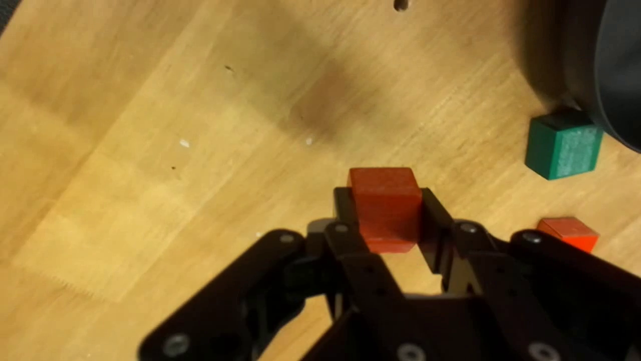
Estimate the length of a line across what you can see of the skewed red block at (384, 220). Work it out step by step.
Physical size ≈ 3.9 cm
Edge pixels: (384, 168), (384, 252)
Apparent size = 252 − 168 = 84 px
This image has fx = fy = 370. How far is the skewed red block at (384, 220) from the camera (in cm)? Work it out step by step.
Distance from the camera = focal length × physical size ÷ apparent size = 370 × 3.9 ÷ 84 = 17.2 cm
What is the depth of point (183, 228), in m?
0.275
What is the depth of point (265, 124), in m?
0.246
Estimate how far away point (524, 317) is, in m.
0.077
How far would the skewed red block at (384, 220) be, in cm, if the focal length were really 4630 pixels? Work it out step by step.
Distance from the camera = focal length × physical size ÷ apparent size = 4630 × 3.9 ÷ 84 = 215.0 cm
